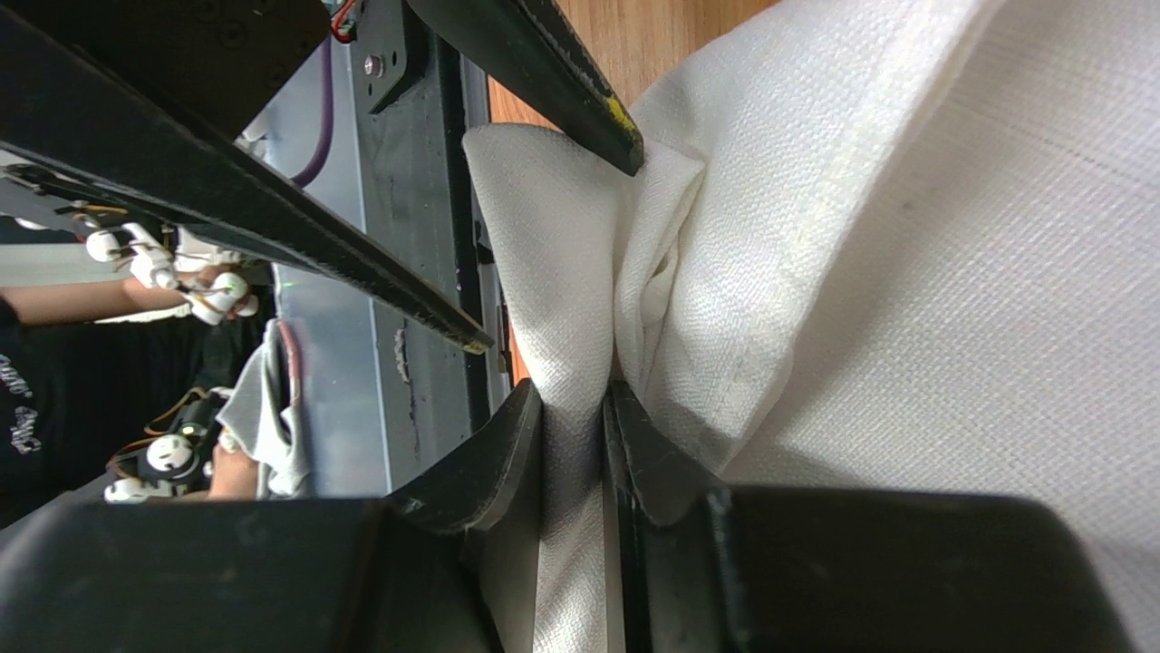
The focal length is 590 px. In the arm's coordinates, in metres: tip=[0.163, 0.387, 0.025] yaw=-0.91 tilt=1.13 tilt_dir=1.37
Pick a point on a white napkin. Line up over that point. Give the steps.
White napkin: pixel (666, 264)
Spot straight below the gripper: (617, 383)
Gap right in the image: about 0.026 m
Gap up in the image: about 0.033 m
Image right, in the arm's axes = (cos(yaw), sin(yaw)) = (cos(-0.91), sin(-0.91)) = (0.614, -0.790)
Image up, in the arm's axes = (-sin(yaw), cos(yaw)) = (0.790, 0.614)
Move = gap right * image right + gap up * image up = 0.026 * (0.614, -0.790) + 0.033 * (0.790, 0.614) = (0.042, 0.000) m
New position = tip + move = (0.163, 0.387) + (0.042, 0.000) = (0.205, 0.387) m
Length of the move = sqrt(0.042^2 + 0.000^2) = 0.042 m
Lined up already (within 0.02 m)? 0.042 >= 0.02, so no
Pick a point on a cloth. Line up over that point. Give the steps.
Cloth: pixel (932, 198)
Spot straight below the gripper: (617, 383)
Gap right in the image: about 0.078 m
Gap up in the image: about 0.043 m
Image right, in the arm's axes = (cos(yaw), sin(yaw)) = (cos(-0.91), sin(-0.91)) = (0.614, -0.790)
Image up, in the arm's axes = (-sin(yaw), cos(yaw)) = (0.790, 0.614)
Move = gap right * image right + gap up * image up = 0.078 * (0.614, -0.790) + 0.043 * (0.790, 0.614) = (0.082, -0.035) m
New position = tip + move = (0.163, 0.387) + (0.082, -0.035) = (0.245, 0.352) m
Length of the move = sqrt(0.082^2 + (-0.035)^2) = 0.089 m
Lined up already (within 0.02 m)? 0.089 >= 0.02, so no
